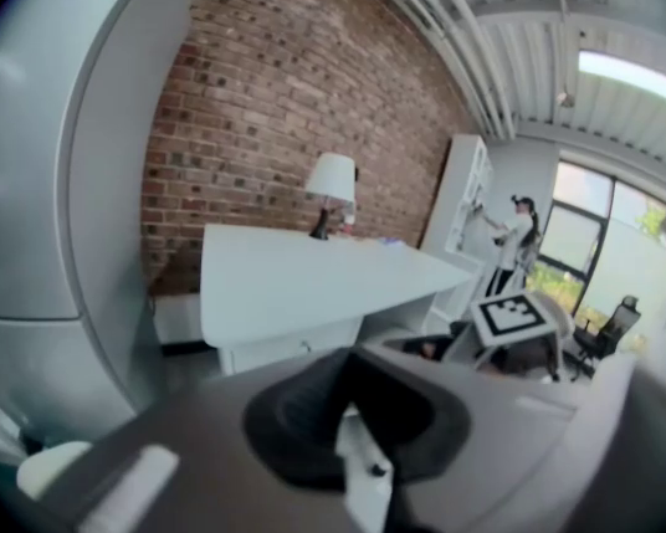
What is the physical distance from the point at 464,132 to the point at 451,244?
132.8 centimetres

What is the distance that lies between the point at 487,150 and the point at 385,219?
2.350m

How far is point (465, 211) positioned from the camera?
153.2 centimetres

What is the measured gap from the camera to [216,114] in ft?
1.824

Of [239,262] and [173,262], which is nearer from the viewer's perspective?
[239,262]

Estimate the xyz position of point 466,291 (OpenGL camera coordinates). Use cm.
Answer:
(118.1, -23.8, -143.1)

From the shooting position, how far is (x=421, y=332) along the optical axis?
846mm

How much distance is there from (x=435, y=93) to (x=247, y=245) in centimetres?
184.8

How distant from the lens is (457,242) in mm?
2084

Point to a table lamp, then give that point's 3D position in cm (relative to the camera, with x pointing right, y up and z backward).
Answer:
(331, 186), at (-1.0, 29.7, -66.2)

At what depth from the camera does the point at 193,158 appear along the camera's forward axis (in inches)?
23.22

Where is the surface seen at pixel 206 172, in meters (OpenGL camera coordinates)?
(-0.526, 0.379, -0.644)

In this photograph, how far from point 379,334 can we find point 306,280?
73.8 centimetres

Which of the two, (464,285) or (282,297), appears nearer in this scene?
(282,297)

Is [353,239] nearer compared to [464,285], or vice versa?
[353,239]

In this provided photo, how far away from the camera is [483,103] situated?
1.279 metres

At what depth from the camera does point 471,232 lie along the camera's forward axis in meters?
2.173

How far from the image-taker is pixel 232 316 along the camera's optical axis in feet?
0.820
